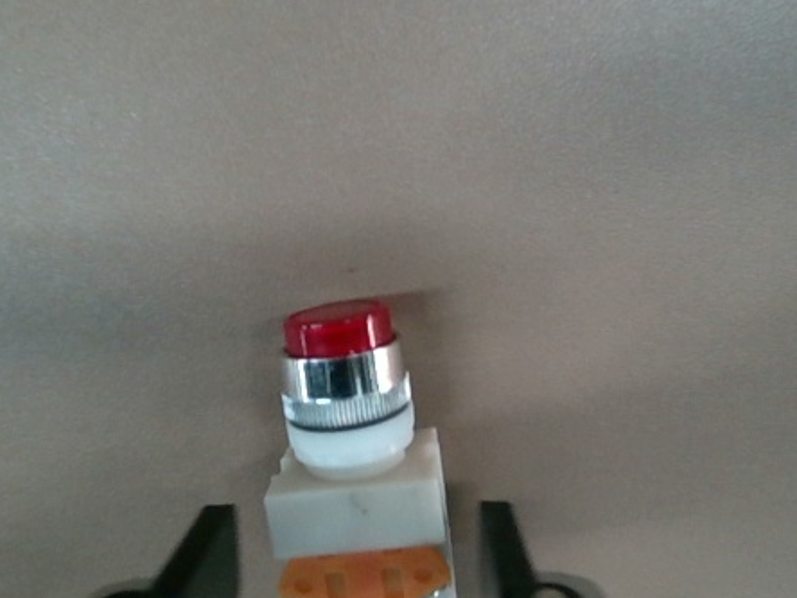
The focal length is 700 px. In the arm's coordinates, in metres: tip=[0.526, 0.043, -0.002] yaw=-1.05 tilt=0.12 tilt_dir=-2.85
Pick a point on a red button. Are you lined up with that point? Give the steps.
Red button: at (347, 448)
Where the gripper would land: (358, 538)
Error right in the image ~ -0.001 m
Error up in the image ~ 0.029 m
Image right, in the arm's axes = (cos(yaw), sin(yaw)) = (cos(-1.05), sin(-1.05)) = (0.498, -0.867)
Image up, in the arm's axes = (-sin(yaw), cos(yaw)) = (0.867, 0.498)
Move = error right * image right + error up * image up = -0.001 * (0.498, -0.867) + 0.029 * (0.867, 0.498) = (0.025, 0.015) m
New position = tip + move = (0.526, 0.043) + (0.025, 0.015) = (0.551, 0.058) m
Length of the move = sqrt(0.025**2 + 0.015**2) = 0.029 m
Lined up (within 0.02 m)? 0.029 >= 0.02, so no
